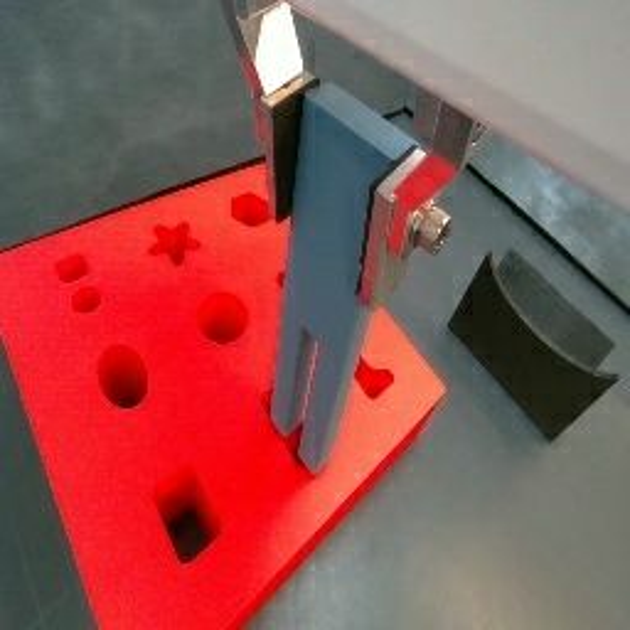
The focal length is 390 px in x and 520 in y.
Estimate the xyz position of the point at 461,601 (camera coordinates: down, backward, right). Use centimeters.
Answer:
(13.9, -25.0, 10.1)

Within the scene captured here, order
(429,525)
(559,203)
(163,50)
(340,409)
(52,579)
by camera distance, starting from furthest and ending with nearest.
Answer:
(559,203) > (163,50) > (429,525) > (52,579) > (340,409)

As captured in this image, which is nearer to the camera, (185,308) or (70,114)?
(185,308)

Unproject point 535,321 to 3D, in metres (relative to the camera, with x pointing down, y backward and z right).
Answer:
(0.003, -0.393, 0.234)

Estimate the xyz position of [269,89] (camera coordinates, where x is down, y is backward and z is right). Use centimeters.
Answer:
(-5.6, -12.5, -1.2)

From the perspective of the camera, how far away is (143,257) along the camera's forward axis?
0.28m

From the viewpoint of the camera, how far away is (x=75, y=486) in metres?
0.19

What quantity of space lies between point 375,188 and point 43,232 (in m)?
0.33

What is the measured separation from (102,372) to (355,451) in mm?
158

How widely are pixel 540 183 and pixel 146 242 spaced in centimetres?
49.6

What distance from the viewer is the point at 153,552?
7.22 inches

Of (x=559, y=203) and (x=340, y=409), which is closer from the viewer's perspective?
(x=340, y=409)

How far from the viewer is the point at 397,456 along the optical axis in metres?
0.28

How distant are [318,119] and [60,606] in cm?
22.8

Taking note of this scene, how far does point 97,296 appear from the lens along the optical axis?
0.841 ft

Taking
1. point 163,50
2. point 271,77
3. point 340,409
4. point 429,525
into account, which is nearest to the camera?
point 271,77

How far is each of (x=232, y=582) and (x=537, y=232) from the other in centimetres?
50.7

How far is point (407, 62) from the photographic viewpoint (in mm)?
75

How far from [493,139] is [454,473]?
0.40 metres

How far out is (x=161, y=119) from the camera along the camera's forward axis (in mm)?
377

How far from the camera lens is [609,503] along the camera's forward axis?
1.028 ft

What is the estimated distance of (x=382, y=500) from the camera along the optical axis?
274mm

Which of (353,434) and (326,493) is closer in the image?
(326,493)
